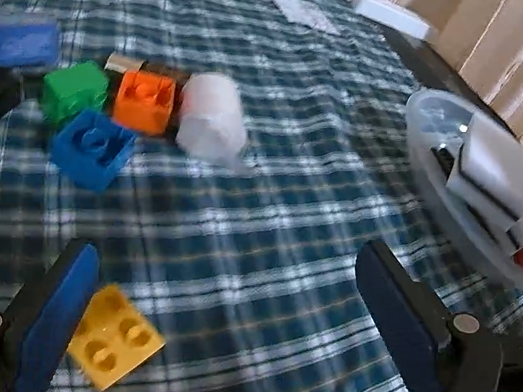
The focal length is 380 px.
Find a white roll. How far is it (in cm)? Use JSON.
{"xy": [211, 122], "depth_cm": 20.2}
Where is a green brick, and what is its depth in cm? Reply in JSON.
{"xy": [75, 91], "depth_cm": 18.7}
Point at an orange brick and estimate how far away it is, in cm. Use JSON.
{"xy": [146, 100], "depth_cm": 21.4}
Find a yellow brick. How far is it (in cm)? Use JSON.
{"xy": [115, 335], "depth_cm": 12.1}
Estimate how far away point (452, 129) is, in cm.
37.0
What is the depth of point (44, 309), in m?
0.073
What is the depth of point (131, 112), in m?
0.209
